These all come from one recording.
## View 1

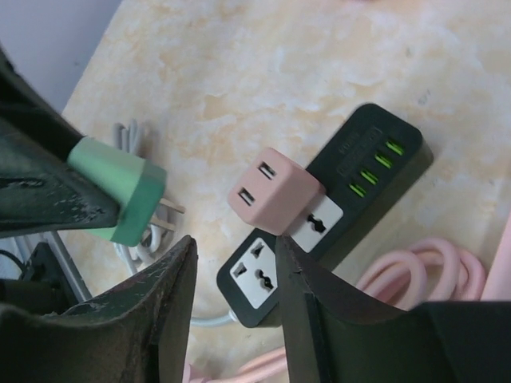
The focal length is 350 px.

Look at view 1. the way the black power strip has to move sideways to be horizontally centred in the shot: left.
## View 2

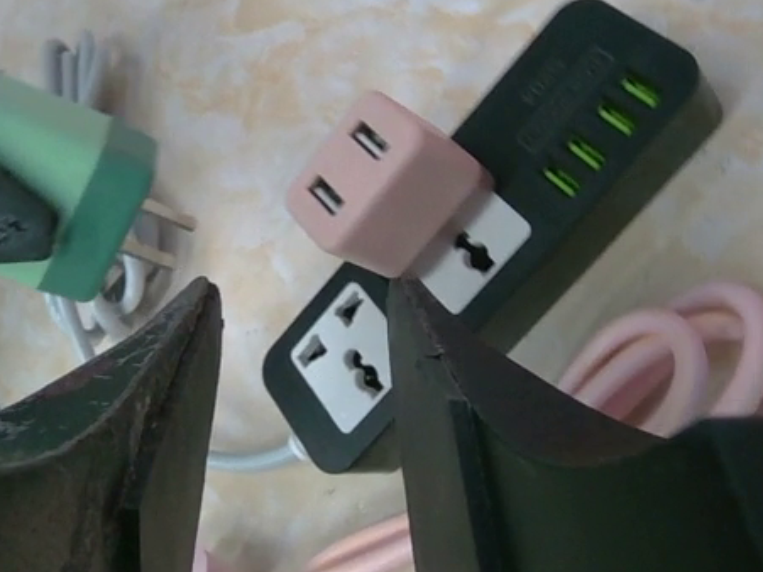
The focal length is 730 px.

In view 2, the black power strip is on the right.
